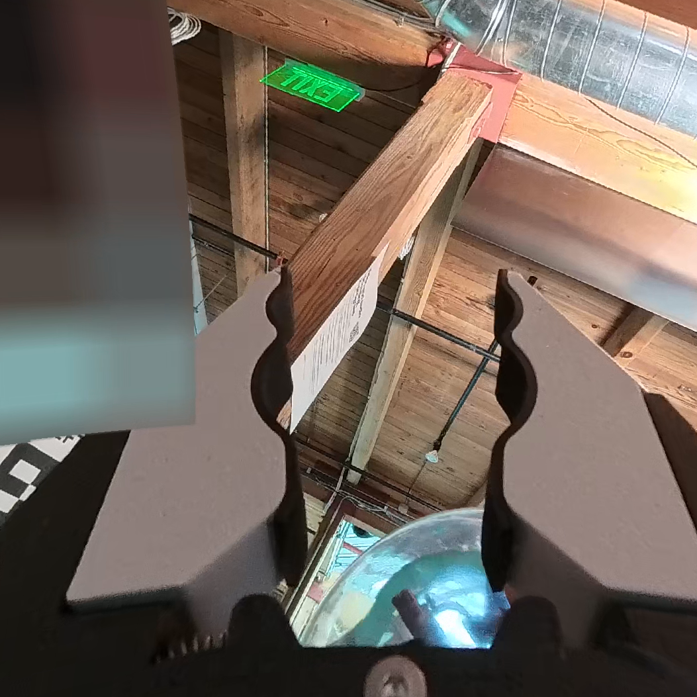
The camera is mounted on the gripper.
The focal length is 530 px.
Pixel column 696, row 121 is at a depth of 54.5 inches.
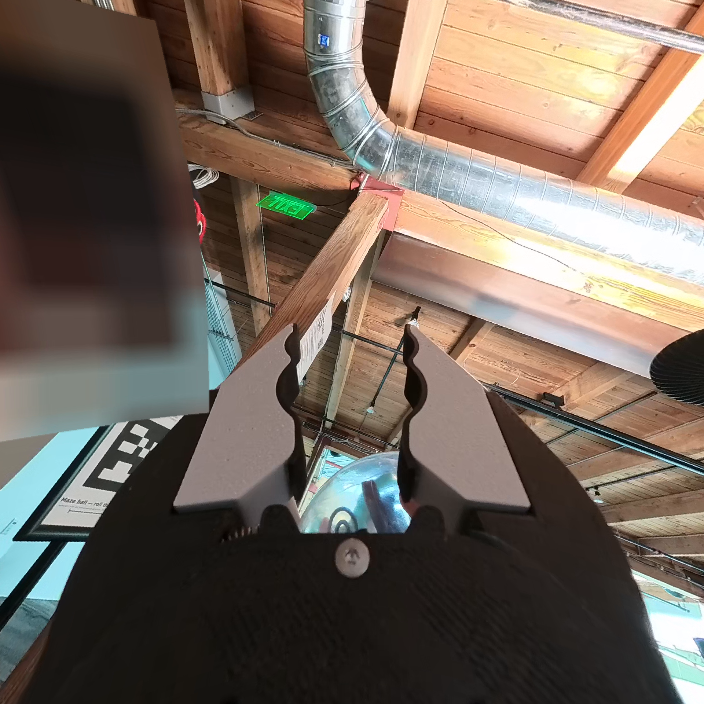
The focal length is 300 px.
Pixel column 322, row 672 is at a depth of 1.5 inches.
